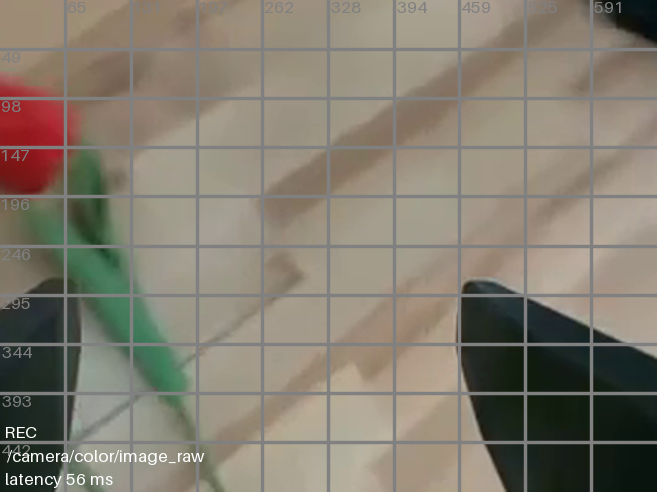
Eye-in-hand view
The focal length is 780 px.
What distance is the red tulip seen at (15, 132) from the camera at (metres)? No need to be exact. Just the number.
0.31
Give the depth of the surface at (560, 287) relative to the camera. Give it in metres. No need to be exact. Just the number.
0.44
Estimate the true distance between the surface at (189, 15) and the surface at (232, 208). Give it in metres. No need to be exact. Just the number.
0.09
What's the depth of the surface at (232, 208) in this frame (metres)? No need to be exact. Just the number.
0.36
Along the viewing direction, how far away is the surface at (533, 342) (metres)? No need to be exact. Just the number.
0.09
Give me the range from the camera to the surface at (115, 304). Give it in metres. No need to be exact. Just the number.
0.33
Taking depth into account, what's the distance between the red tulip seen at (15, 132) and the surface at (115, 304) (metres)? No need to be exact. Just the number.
0.09
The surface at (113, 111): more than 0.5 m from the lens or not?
Nope
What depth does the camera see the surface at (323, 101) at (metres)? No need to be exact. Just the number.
0.38
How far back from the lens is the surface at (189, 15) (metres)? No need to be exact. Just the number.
0.35
